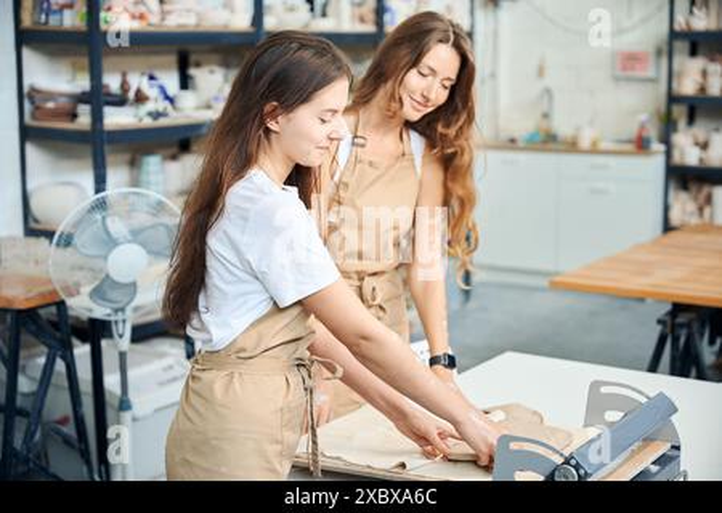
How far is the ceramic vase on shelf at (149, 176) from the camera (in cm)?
483.8
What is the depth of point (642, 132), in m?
7.05
